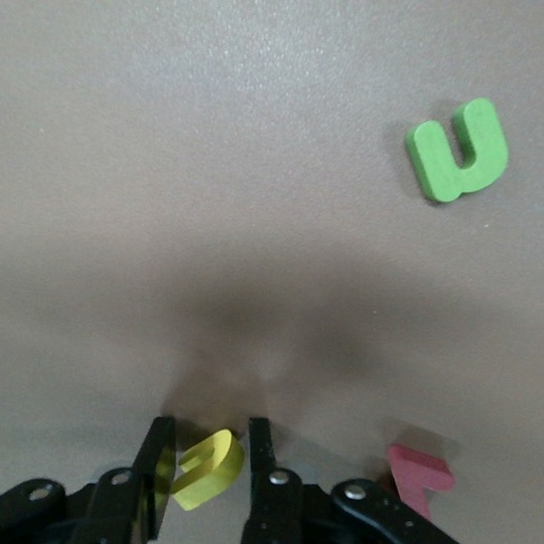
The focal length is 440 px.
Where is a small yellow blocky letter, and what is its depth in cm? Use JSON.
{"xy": [211, 464], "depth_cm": 14.0}
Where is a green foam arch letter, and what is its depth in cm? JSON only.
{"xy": [477, 127], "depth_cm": 12.2}
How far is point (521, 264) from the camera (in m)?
0.135
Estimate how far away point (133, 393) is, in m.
0.154
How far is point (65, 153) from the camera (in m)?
0.138
